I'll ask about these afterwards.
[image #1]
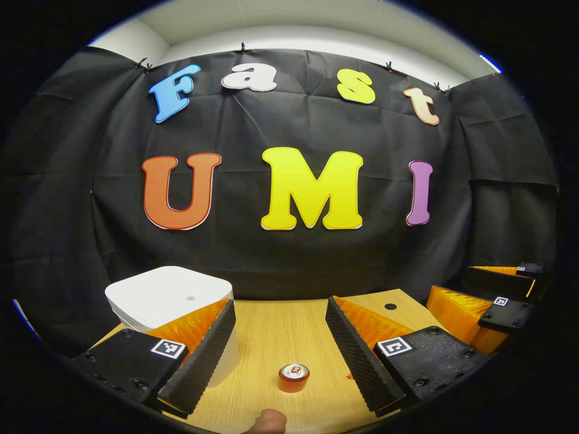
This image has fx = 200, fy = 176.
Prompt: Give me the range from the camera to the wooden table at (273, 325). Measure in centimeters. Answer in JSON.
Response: {"estimate_cm": 52.4}

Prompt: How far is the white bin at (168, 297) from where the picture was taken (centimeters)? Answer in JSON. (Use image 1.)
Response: {"estimate_cm": 25.4}

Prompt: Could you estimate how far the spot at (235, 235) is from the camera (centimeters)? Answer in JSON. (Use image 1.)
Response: {"estimate_cm": 59.5}

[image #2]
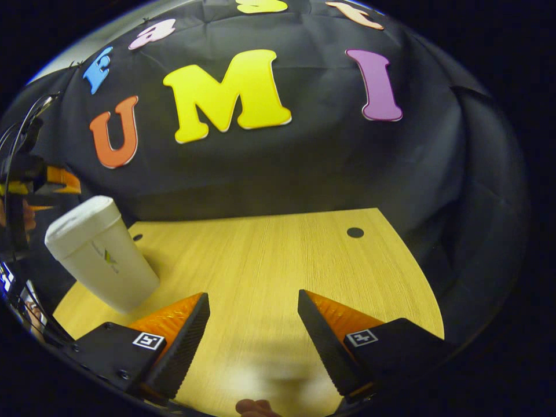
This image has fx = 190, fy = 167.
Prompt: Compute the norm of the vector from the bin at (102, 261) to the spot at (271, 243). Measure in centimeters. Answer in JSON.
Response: {"estimate_cm": 44.5}

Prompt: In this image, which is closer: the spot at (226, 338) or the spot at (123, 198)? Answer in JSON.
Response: {"estimate": "spot at (226, 338)"}

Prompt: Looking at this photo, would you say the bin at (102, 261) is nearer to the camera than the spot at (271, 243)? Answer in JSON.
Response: {"estimate": true}

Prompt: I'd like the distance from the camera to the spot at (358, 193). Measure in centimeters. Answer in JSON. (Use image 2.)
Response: {"estimate_cm": 57.9}

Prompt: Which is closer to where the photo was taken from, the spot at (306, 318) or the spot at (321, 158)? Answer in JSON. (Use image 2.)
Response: {"estimate": "spot at (306, 318)"}

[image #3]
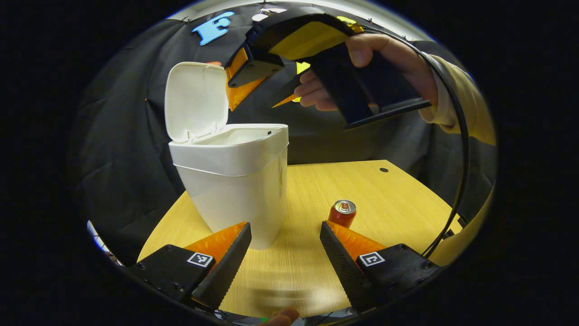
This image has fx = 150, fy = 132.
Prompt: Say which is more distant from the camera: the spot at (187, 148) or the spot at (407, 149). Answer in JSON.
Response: {"estimate": "spot at (407, 149)"}

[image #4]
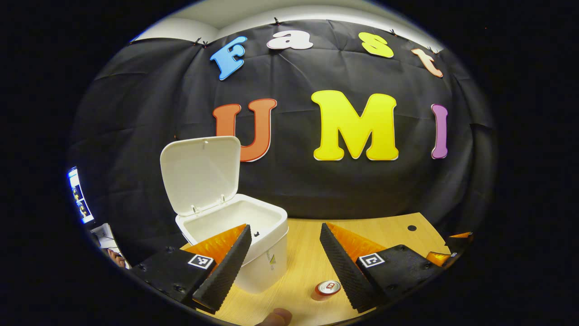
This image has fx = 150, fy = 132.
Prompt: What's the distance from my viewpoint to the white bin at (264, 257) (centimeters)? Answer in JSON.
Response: {"estimate_cm": 22.3}

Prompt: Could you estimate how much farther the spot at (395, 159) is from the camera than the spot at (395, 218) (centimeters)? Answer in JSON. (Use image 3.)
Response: {"estimate_cm": 40.3}

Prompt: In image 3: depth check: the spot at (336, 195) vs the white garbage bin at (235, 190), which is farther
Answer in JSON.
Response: {"estimate": "spot at (336, 195)"}

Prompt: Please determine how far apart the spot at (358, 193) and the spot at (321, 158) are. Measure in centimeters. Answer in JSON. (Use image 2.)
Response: {"estimate_cm": 18.5}

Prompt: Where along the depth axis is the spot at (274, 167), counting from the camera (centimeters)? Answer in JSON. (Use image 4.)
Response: {"estimate_cm": 56.8}

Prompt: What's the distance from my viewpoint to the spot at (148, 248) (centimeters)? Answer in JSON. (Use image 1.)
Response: {"estimate_cm": 57.5}

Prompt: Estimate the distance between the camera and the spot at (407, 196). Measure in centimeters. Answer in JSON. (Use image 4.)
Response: {"estimate_cm": 47.6}

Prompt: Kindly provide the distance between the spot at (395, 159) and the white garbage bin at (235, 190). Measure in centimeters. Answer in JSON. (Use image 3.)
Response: {"estimate_cm": 94.0}

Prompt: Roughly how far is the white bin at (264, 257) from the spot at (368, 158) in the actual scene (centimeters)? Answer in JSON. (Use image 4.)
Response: {"estimate_cm": 47.6}

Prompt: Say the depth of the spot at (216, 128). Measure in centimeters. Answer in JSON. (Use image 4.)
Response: {"estimate_cm": 61.5}

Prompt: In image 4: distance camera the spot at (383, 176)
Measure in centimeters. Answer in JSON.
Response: {"estimate_cm": 47.4}

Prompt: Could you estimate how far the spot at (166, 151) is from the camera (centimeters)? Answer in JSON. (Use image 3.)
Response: {"estimate_cm": 57.4}

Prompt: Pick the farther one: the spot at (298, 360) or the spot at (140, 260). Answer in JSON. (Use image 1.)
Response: {"estimate": "spot at (140, 260)"}

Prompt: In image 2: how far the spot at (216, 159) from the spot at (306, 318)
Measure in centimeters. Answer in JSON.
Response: {"estimate_cm": 52.4}

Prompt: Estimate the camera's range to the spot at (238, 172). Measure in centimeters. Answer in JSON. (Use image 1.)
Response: {"estimate_cm": 59.1}

